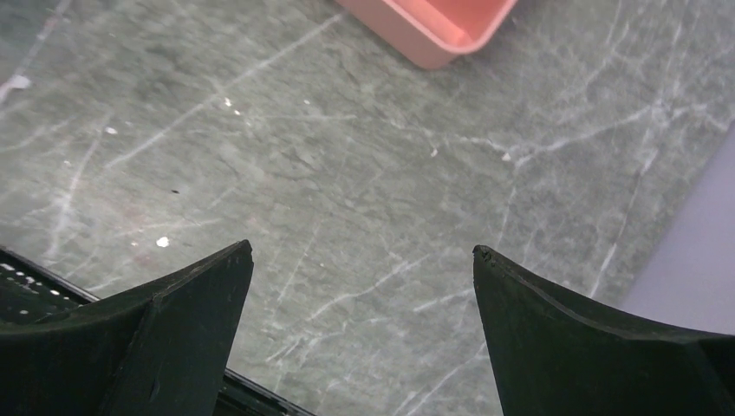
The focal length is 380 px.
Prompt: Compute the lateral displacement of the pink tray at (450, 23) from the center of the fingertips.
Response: I'd say 0.077m to the right.

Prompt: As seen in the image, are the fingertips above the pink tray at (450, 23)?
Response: No.

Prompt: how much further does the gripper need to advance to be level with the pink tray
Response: 0.281m along the approach axis.

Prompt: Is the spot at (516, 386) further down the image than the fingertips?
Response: Yes.

